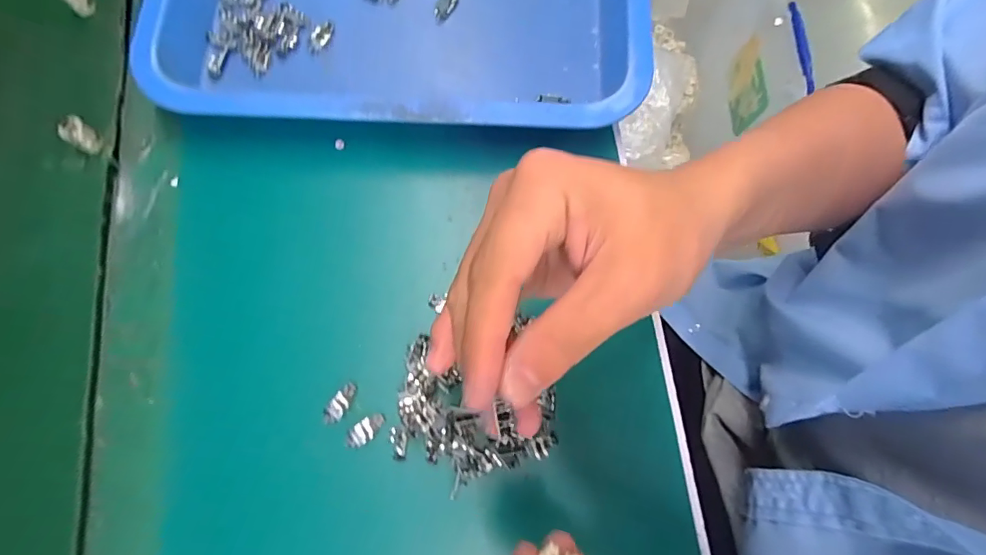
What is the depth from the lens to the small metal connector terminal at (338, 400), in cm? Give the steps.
Edges: (355, 384), (326, 422)
Physical size across the view ≈ 2.9 cm
Size in pixels = sqrt((355 - 326)^2 + (422 - 384)^2) = 48 px
Focal length ≈ 500 px
Distance = focal length * physical size / size in pixels = 500 * 2.9 / 48 = 30.2 cm
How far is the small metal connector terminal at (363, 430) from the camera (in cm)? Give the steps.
Edges: (347, 444), (384, 416)
Physical size across the view ≈ 2.7 cm
Size in pixels = sqrt((384 - 347)^2 + (444 - 416)^2) = 46 px
Distance = focal length * physical size / size in pixels = 500 * 2.7 / 46 = 29.3 cm
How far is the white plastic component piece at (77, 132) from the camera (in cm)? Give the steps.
Edges: (61, 120), (100, 153)
Physical size across the view ≈ 3.5 cm
Size in pixels = sqrt((100 - 61)^2 + (153 - 120)^2) = 51 px
Distance = focal length * physical size / size in pixels = 500 * 3.5 / 51 = 34.3 cm
